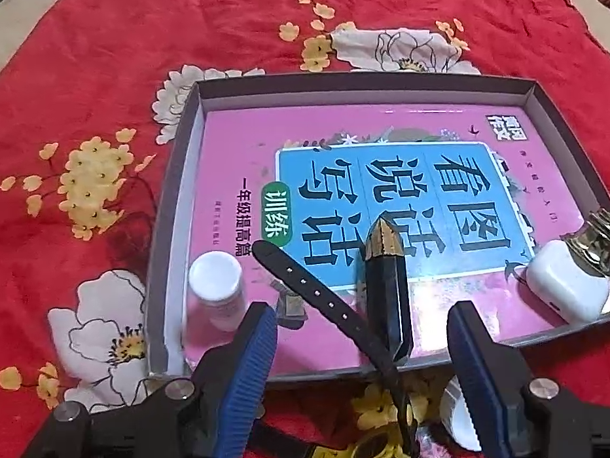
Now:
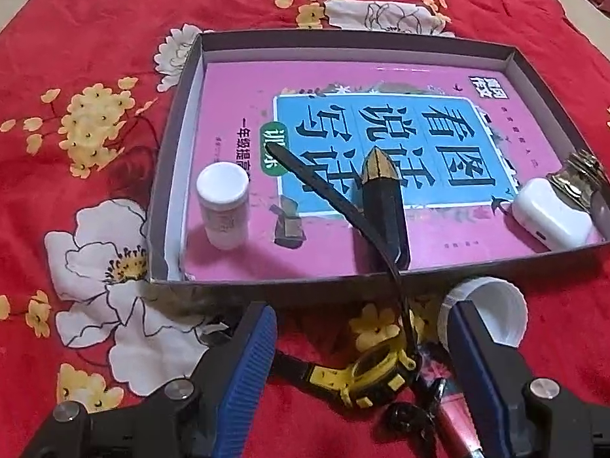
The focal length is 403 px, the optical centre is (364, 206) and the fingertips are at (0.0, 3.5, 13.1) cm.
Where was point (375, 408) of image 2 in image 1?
out of view
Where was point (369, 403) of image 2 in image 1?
out of view
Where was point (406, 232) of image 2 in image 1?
[409, 315]
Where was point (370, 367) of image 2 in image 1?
[367, 457]
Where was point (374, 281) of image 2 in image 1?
[374, 376]
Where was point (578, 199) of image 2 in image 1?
[596, 265]
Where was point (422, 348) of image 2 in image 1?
[423, 432]
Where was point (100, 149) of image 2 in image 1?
[100, 211]
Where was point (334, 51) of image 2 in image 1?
[341, 94]
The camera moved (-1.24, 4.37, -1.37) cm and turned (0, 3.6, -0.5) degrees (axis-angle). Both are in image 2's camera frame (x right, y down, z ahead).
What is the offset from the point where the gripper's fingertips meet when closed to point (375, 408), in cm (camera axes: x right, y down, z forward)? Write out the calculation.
In image 1: out of view, so can't triangulate
Estimated depth: about 18.0 cm
Right of the camera: about 0.5 cm
Down from the camera: about 9.9 cm
Offset = (right, down, depth) - fingertips = (0.5, 9.9, 18.0) - (0.0, 3.5, 13.1) = (0.5, 6.4, 4.9) cm
Between the fingers? no
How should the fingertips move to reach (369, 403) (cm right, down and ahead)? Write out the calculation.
In image 1: out of view, so can't triangulate
Estimated depth: about 16.5 cm
Right of the camera: about 0.2 cm
Down from the camera: about 8.8 cm
Offset = (right, down, depth) - fingertips = (0.2, 8.8, 16.5) - (0.0, 3.5, 13.1) = (0.2, 5.3, 3.4) cm
Between the fingers? no
